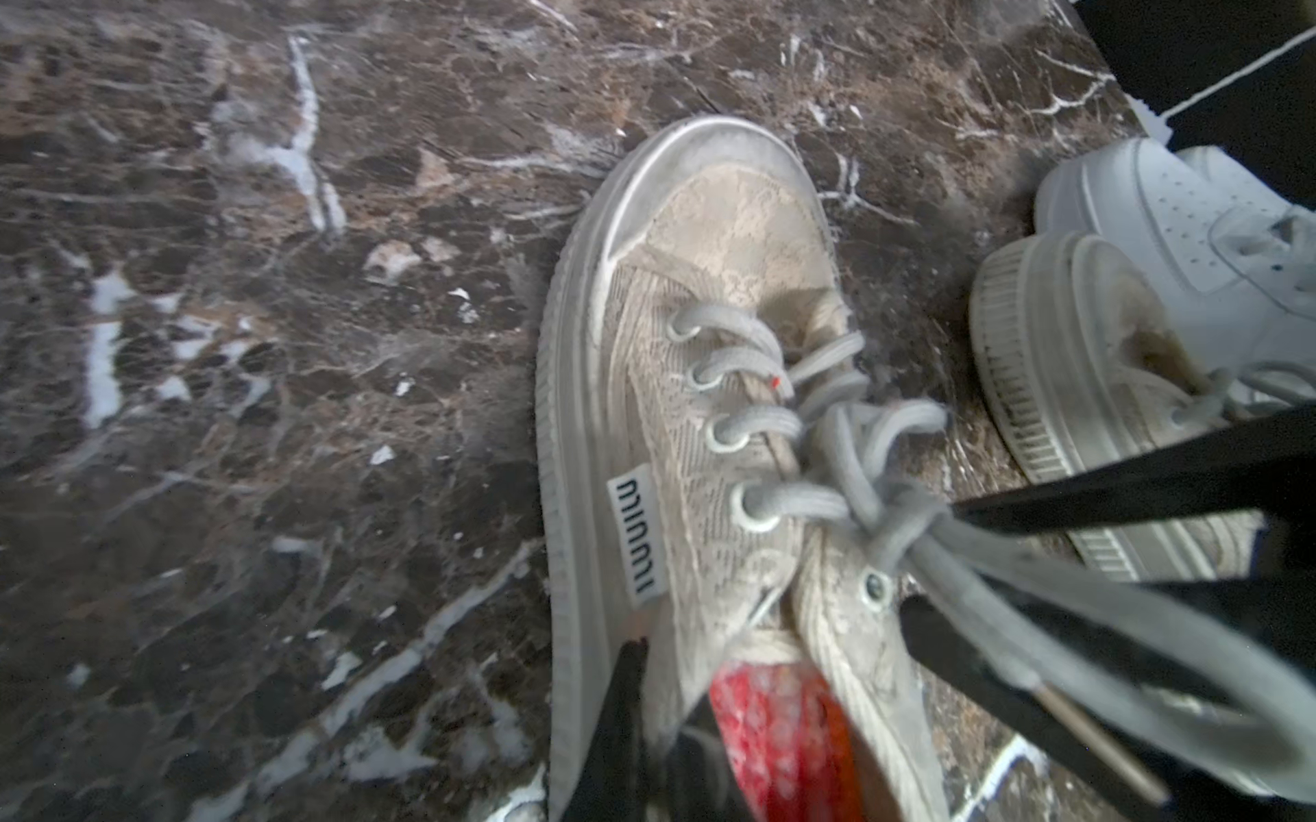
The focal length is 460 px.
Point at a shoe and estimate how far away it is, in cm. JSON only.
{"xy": [696, 266], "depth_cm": 13.4}
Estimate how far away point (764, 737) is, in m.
0.087
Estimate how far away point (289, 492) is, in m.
0.122
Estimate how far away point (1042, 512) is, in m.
0.105
